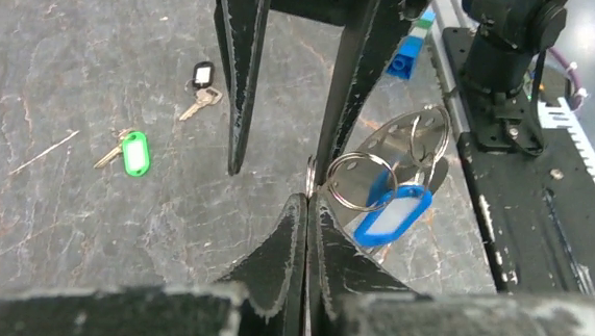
Q: Please report the distance between the lens and the spot at pixel (180, 75). I need it in centimetres.
A: Measured from the camera, the spot at pixel (180, 75) is 49.5 centimeters away.
Q: Depth difference? the spot at pixel (558, 126) vs. the spot at pixel (522, 209). I need it in centimetres.
A: Along the depth axis, the spot at pixel (558, 126) lies beyond the spot at pixel (522, 209) by 6.3 centimeters.
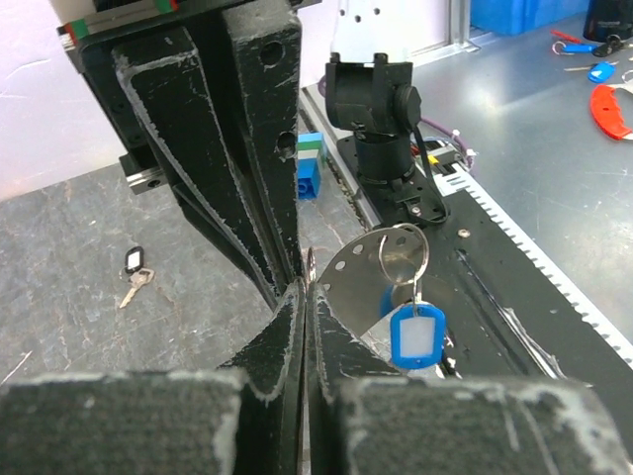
Q: Please report the distance between the lens and the spot at pixel (347, 261). I need it in centimetres.
A: Measured from the camera, the spot at pixel (347, 261) is 15.6 centimeters away.
Q: Depth difference? the spot at pixel (47, 142) vs. the spot at pixel (587, 263). I need it in centimetres.
A: Along the depth axis, the spot at pixel (47, 142) lies beyond the spot at pixel (587, 263) by 30.9 centimeters.
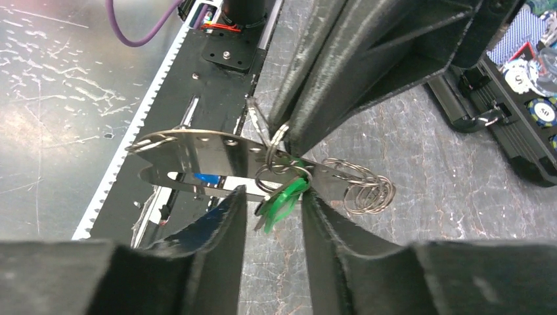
Q: Please report the distance between the lens and the spot at pixel (342, 254). I need it in centimetres.
A: Measured from the camera, the spot at pixel (342, 254) is 6.2 centimeters away.
Q: Depth difference? the spot at pixel (450, 130) vs. the spot at pixel (31, 189). I need it in centimetres.
A: Along the depth axis, the spot at pixel (450, 130) lies beyond the spot at pixel (31, 189) by 9.4 centimeters.
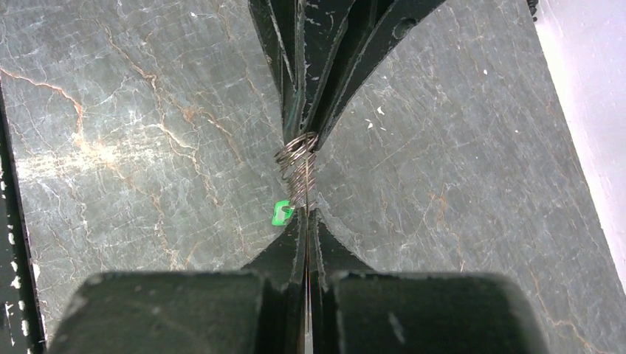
Q: Please report the distance between the lens and the spot at pixel (486, 23). I need it in centimetres.
A: Measured from the camera, the spot at pixel (486, 23) is 48.1 centimeters away.
